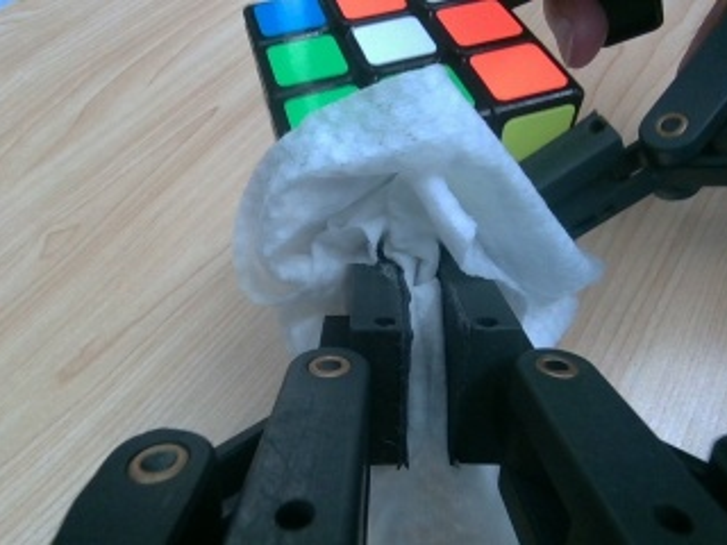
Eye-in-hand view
**Say the depth of the surface at (273, 369). Reply in plain English.**
I'd estimate 187 mm.

**Say the depth of the surface at (412, 230). Reply in plain English.**
I'd estimate 95 mm.

**Say the depth of the surface at (151, 362). Reply in plain English.**
I'd estimate 191 mm.

**Say the depth of the surface at (430, 230). Reply in plain English.**
I'd estimate 95 mm.

